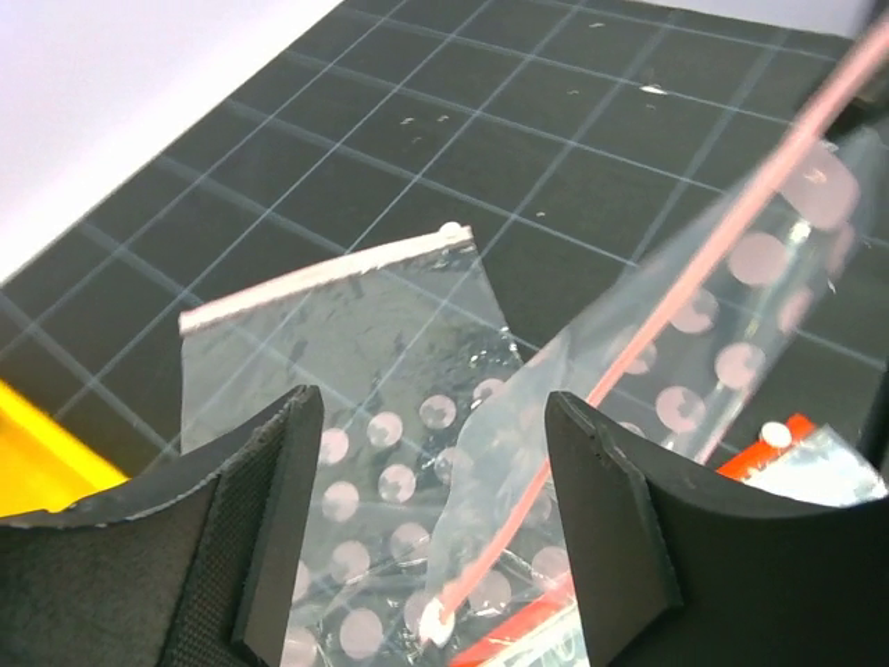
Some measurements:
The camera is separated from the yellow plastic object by 16 inches.
